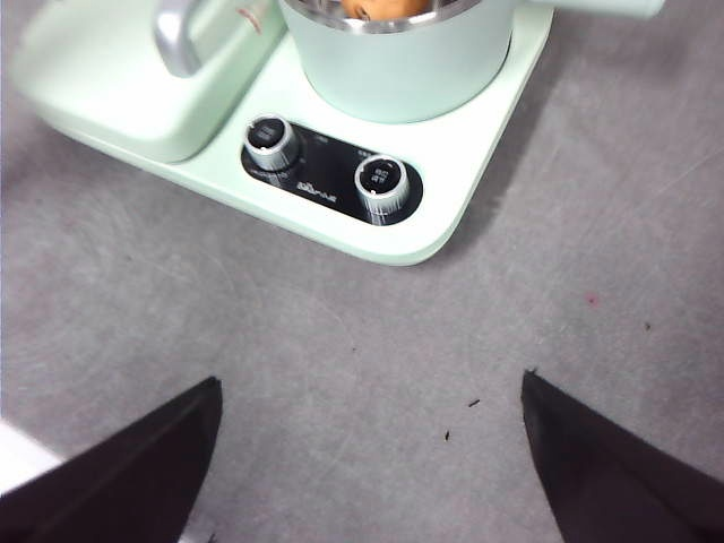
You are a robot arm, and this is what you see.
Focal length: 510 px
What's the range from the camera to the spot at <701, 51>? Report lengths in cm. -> I'd say 40.5 cm.
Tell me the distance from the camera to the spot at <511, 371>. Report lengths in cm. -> Looks like 33.3 cm.
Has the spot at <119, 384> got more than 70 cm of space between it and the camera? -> No
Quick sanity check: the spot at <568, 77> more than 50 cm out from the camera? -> No
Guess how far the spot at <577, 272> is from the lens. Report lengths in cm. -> Approximately 35.2 cm.
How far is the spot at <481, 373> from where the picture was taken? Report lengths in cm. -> I'd estimate 33.5 cm.
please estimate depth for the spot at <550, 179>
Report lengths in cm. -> 38.2 cm or so.
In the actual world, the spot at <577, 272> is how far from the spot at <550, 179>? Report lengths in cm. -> It comes to 7.6 cm.
